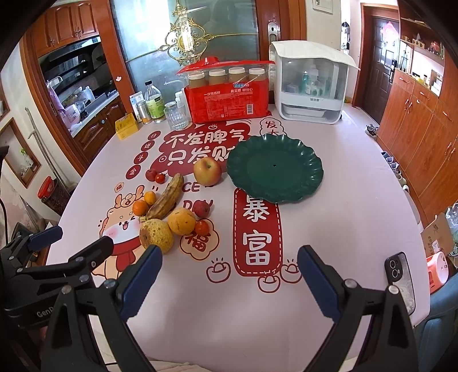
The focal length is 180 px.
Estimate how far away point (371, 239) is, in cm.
28.5
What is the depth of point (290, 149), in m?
0.451
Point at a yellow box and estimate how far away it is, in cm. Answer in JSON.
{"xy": [126, 126], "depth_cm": 62.9}
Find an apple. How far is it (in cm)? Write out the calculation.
Position in the image: (207, 169)
Edge pixels: (202, 158), (213, 185)
Apparent span = sqrt((213 - 202)^2 + (185 - 158)^2) = 29 px
True span: about 6.6 cm
Depth = focal length * true span / apparent span = 180 * 6.6 / 29 = 41.0 cm
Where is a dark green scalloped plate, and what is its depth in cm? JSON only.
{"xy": [274, 168], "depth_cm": 42.2}
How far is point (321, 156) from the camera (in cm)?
45.1
